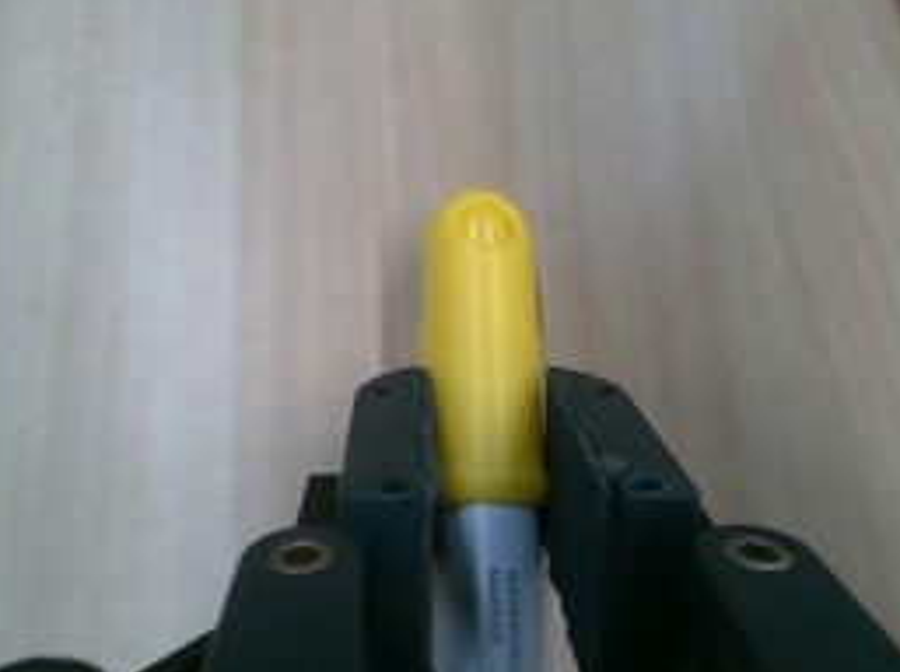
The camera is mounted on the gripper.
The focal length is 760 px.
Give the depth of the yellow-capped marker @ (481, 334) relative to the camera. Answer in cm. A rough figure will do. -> 9
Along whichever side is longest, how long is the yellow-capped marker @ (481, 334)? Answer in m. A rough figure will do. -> 0.04
